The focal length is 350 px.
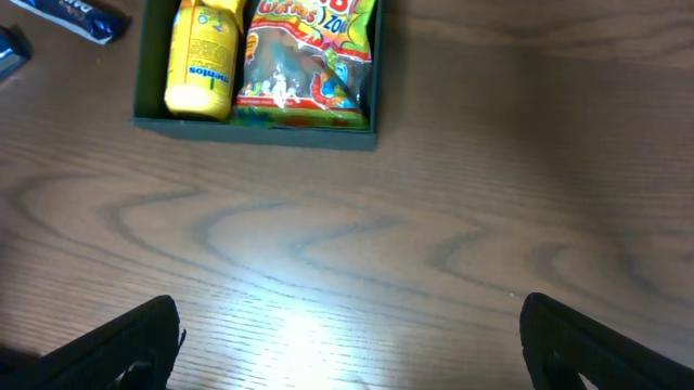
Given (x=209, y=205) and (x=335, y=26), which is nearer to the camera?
(x=335, y=26)

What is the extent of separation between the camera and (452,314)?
0.333m

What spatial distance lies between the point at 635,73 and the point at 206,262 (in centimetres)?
45.5

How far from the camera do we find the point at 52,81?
0.371 meters

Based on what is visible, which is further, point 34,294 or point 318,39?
point 34,294

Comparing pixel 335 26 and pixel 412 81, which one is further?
pixel 412 81

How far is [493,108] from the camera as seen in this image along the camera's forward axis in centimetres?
33.9

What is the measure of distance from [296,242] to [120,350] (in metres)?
0.270

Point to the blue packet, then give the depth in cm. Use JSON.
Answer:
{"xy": [71, 16], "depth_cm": 35.0}

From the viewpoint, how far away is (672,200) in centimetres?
32.5

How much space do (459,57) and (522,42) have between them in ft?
0.204

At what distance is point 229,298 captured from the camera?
1.140 feet

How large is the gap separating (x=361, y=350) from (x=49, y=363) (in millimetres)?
306

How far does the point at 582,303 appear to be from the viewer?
0.326m

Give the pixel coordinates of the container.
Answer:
(256,135)

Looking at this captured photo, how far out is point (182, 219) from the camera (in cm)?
35.4

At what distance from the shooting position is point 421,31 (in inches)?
13.68

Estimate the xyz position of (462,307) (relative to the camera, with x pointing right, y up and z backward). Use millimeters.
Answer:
(113, -108, -333)

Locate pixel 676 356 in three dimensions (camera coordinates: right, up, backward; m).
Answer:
(0.302, -0.149, -0.318)
